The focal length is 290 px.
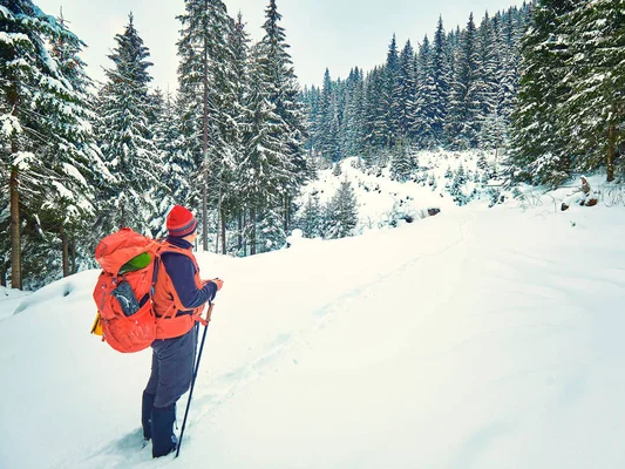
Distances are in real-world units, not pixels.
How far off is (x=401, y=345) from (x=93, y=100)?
19.3 meters

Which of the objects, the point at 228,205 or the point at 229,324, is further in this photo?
the point at 228,205

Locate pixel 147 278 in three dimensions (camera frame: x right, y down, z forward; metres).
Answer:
(-1.34, 0.36, 2.44)

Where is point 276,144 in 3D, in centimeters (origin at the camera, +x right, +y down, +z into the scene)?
(-248, -623, 2045)

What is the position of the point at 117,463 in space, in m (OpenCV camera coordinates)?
(-1.73, 2.05, 2.70)

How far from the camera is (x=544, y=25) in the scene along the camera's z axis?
13872mm

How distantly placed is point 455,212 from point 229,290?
15.3m

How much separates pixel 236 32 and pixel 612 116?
2110cm

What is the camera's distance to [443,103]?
4763 cm

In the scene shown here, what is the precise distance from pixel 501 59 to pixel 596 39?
44351mm

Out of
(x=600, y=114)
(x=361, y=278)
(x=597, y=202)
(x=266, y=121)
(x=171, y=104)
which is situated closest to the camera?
(x=361, y=278)

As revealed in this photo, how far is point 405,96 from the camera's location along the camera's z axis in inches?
1931

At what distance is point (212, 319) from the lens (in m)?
5.31

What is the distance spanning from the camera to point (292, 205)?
2707 centimetres

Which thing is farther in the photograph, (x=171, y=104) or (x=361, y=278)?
(x=171, y=104)

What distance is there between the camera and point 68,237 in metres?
16.7

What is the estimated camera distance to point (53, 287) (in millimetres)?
6432

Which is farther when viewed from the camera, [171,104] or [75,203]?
[171,104]

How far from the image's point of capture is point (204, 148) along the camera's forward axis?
677 inches

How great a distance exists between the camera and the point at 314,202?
111 feet

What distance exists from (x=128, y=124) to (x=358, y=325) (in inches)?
695

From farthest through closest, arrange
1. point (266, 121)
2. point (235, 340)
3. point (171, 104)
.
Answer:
point (171, 104), point (266, 121), point (235, 340)

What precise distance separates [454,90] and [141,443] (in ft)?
174
